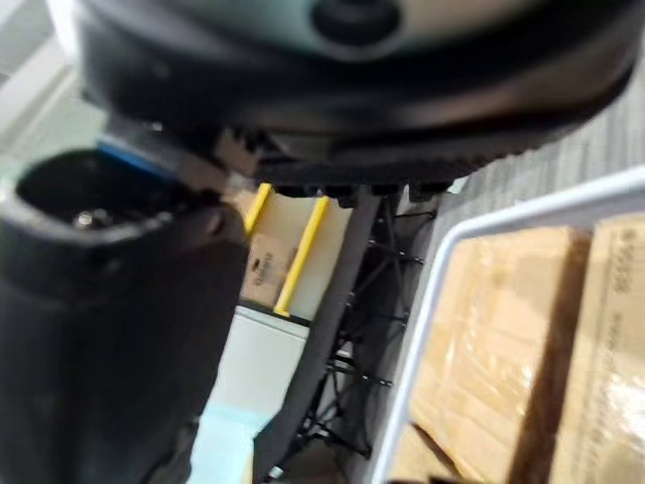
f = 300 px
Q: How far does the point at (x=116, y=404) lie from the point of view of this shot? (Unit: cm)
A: The point at (x=116, y=404) appears at a camera distance of 5.4 cm.
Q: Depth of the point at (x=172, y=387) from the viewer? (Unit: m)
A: The camera is separated from the point at (x=172, y=387) by 0.064 m.
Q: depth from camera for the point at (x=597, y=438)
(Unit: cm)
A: The point at (x=597, y=438) appears at a camera distance of 16.0 cm.
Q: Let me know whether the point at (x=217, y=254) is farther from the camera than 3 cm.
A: Yes
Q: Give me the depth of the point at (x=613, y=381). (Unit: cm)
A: The point at (x=613, y=381) sits 16.4 cm from the camera.
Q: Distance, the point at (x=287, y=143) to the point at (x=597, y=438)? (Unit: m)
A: Between the point at (x=287, y=143) and the point at (x=597, y=438), the distance is 0.218 m.
